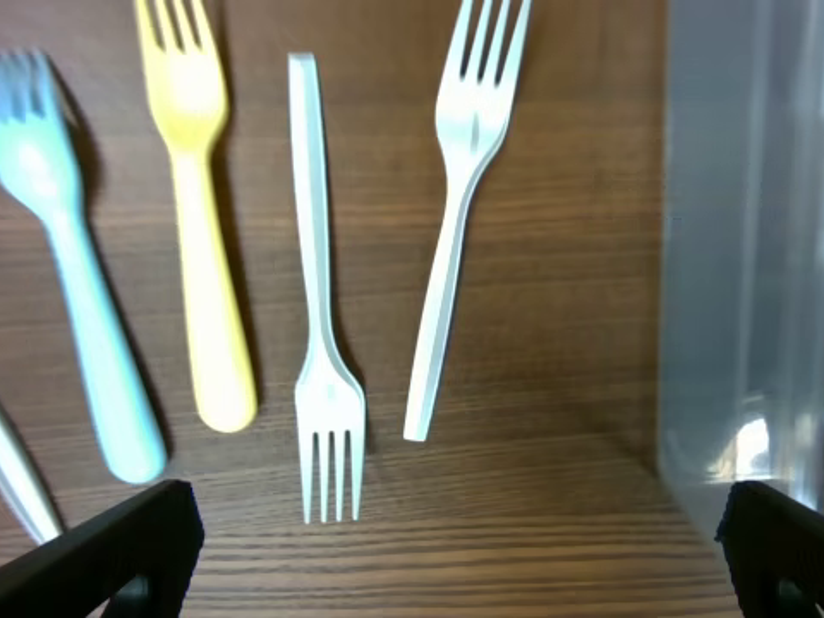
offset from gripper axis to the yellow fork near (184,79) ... left 9.6 cm, then up 6.0 cm
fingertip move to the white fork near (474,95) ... right 0.4 cm, then up 5.4 cm, then forward 14.2 cm
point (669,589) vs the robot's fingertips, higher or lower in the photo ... lower
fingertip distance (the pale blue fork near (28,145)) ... 19.3 cm
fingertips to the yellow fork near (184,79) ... 17.6 cm
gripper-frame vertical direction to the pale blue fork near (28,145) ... up
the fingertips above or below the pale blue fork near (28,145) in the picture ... below
